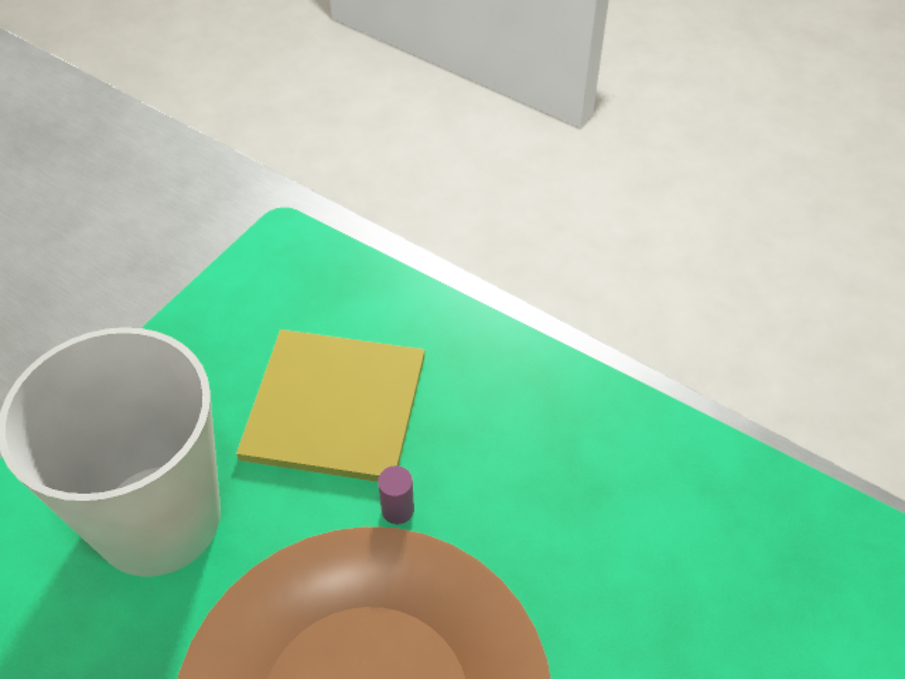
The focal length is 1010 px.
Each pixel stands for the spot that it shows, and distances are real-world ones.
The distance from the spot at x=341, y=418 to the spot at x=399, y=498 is 2.6 inches.
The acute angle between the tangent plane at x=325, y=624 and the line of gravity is 88 deg.
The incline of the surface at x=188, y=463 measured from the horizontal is 83 deg.
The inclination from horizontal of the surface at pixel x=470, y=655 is 27 deg.
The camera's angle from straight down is 38 deg.
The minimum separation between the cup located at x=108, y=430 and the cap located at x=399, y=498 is 2.8 inches.
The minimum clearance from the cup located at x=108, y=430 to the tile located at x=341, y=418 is 0.6 inches.
